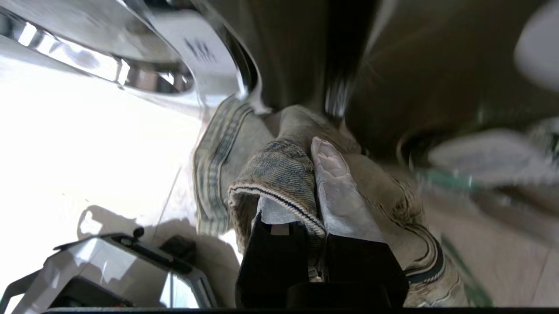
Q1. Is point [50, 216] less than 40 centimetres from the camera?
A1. no

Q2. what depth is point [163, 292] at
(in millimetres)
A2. 571 millimetres

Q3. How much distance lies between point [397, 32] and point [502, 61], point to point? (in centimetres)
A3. 5.6 centimetres

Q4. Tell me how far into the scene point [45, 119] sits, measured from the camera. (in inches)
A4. 37.7 inches

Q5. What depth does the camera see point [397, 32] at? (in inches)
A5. 6.5 inches

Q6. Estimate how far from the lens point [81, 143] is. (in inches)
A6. 36.7 inches

